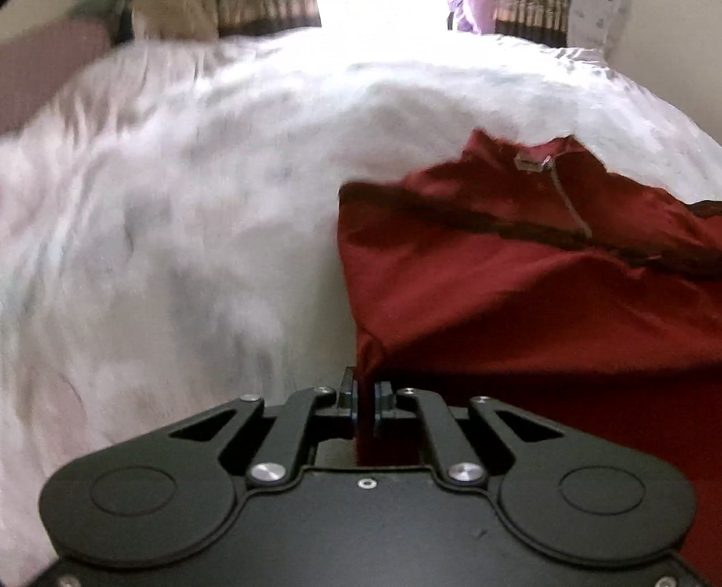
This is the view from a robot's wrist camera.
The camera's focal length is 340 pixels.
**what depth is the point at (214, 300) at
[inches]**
It's 8.9in away.

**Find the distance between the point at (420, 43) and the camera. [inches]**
Somewhere near 32.1in.

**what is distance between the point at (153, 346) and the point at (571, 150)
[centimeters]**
Roughly 43.8cm.

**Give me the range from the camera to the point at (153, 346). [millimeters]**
The camera is 204mm from the point at (153, 346).

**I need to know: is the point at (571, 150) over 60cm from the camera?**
no

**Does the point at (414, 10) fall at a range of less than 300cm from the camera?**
yes

